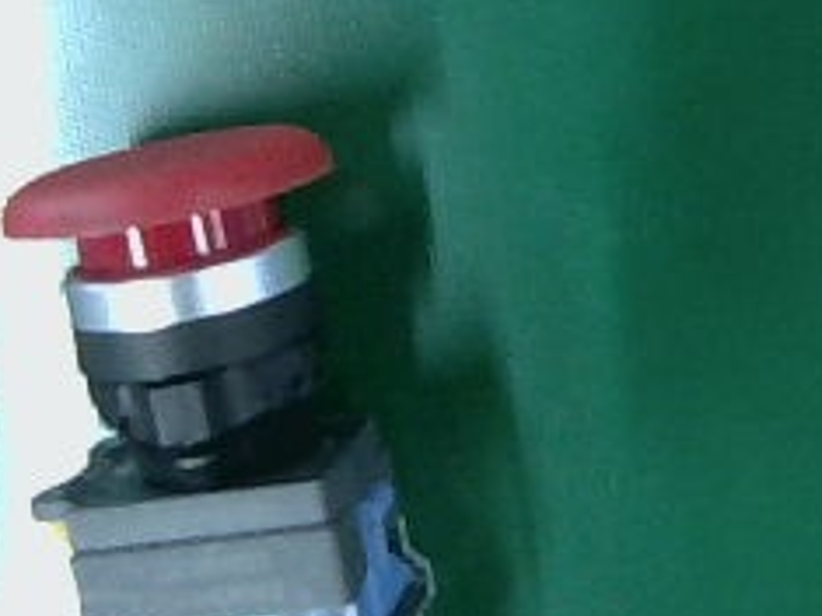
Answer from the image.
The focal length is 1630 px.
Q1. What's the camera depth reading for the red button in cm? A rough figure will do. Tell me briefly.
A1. The red button appears at a camera distance of 19 cm.

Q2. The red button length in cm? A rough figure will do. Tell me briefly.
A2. The maximum extent of the red button is roughly 4 cm.

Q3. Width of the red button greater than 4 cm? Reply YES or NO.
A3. NO.

